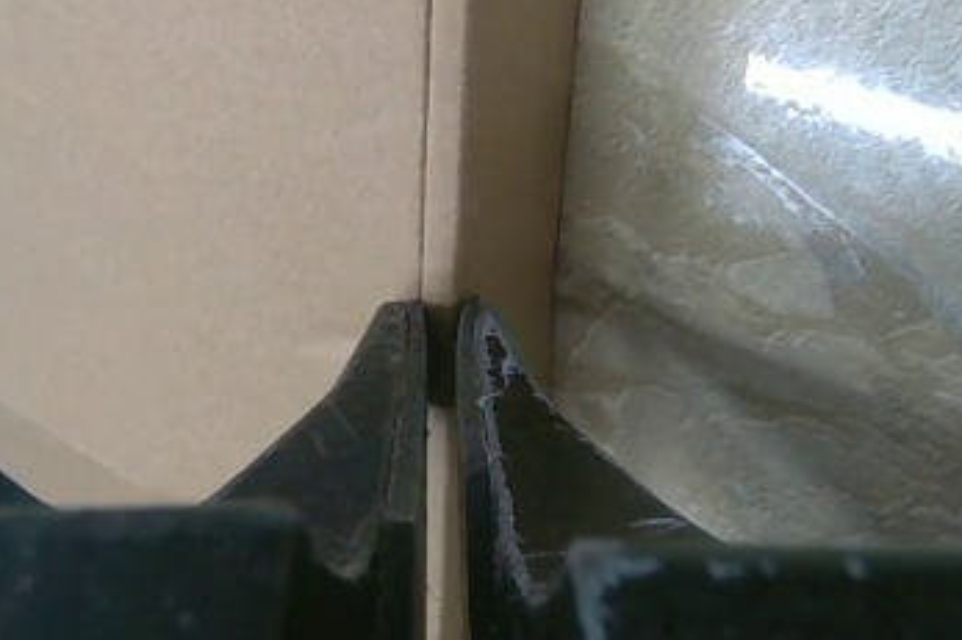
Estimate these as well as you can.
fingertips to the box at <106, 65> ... 2.7 inches.
